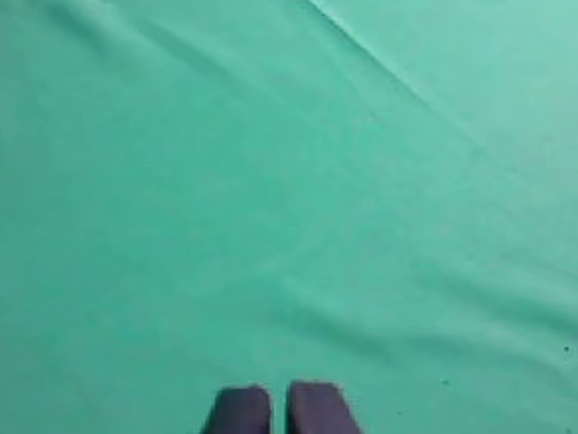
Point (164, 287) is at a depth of 0.37 meters.
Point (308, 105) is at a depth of 0.45 meters.
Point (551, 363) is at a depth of 0.34 meters.
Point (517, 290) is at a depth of 0.36 meters.
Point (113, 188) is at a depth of 0.41 meters.
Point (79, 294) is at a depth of 0.37 meters.
